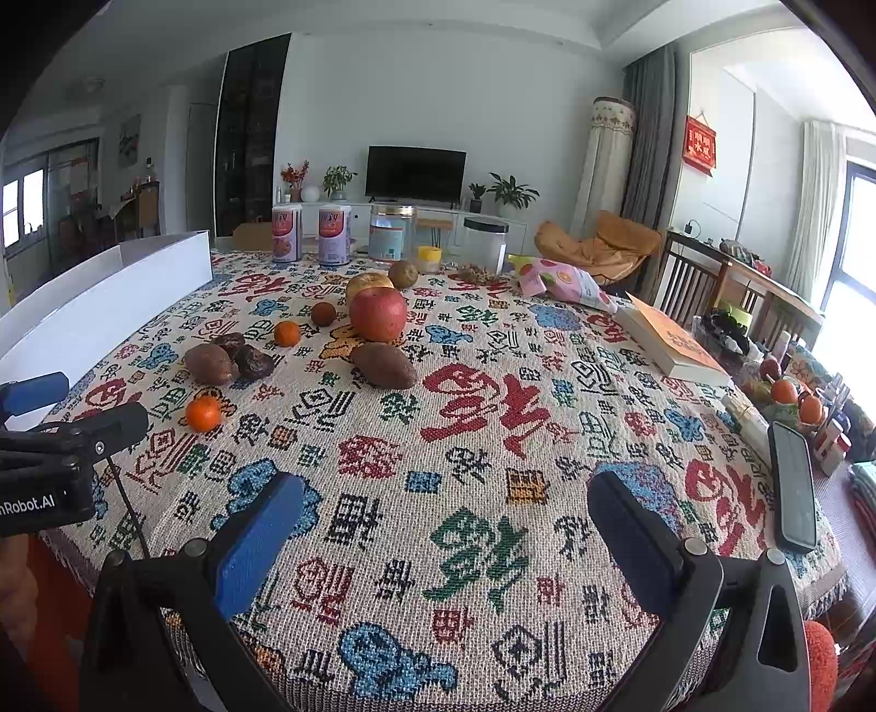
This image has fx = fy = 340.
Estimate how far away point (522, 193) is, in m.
2.60
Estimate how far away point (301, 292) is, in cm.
49.3
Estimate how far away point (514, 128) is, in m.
2.34
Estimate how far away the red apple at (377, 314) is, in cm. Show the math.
Real span ≈ 6.5 cm
Opposite edges: (349, 314), (406, 314)
Span in pixels = 406 − 349 = 57 px
Distance = focal length × real span ÷ span in pixels = 340 × 6.5 ÷ 57 = 38.8 cm
